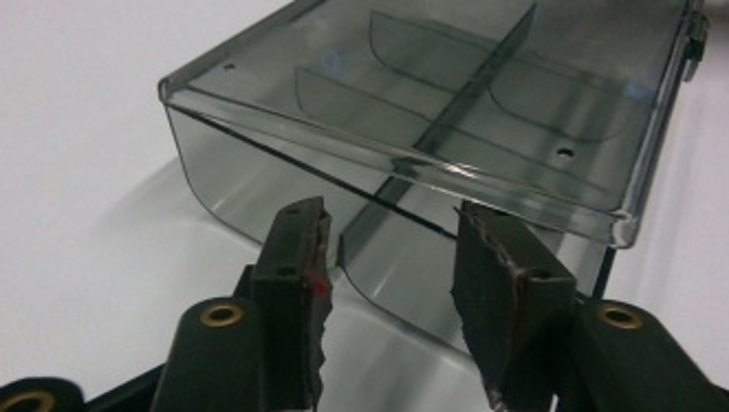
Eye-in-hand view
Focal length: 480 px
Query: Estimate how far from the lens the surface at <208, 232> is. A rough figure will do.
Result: 16 centimetres
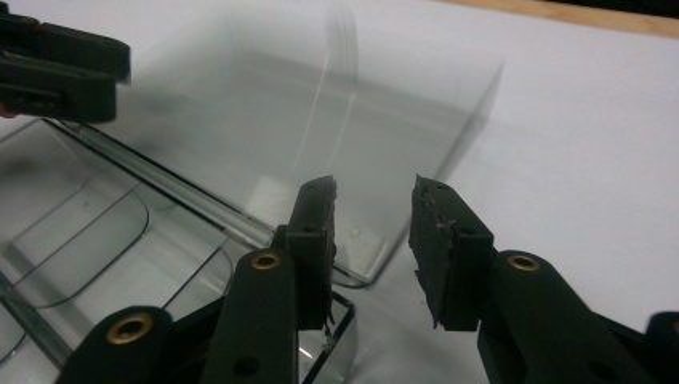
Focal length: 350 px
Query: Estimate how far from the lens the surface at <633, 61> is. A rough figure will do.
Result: 22 centimetres
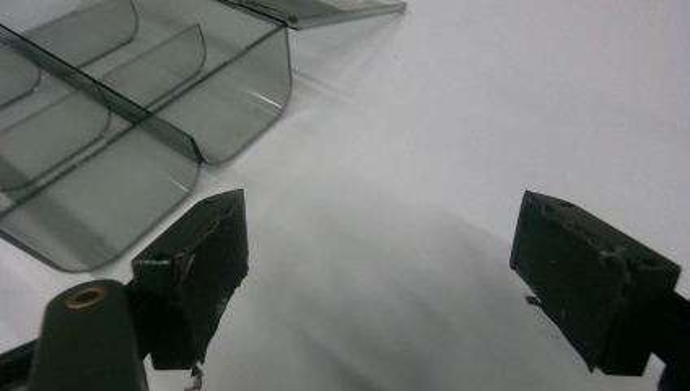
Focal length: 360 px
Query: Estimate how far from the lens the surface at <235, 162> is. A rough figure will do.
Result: 16 centimetres
